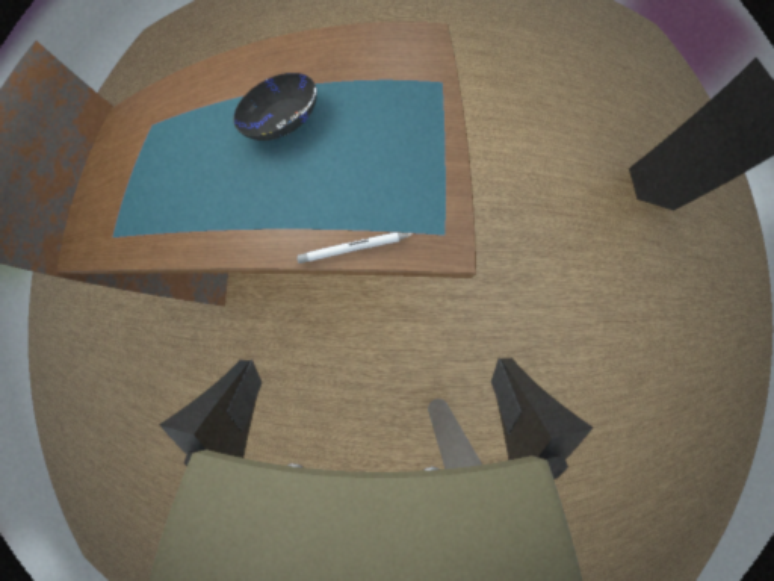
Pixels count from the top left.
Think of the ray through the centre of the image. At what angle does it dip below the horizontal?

approx. 82 deg

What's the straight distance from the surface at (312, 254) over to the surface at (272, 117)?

approx. 9.6 inches

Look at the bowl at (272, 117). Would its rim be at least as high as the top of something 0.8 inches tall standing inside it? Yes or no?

yes

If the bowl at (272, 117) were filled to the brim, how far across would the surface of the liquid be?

approx. 4.9 inches

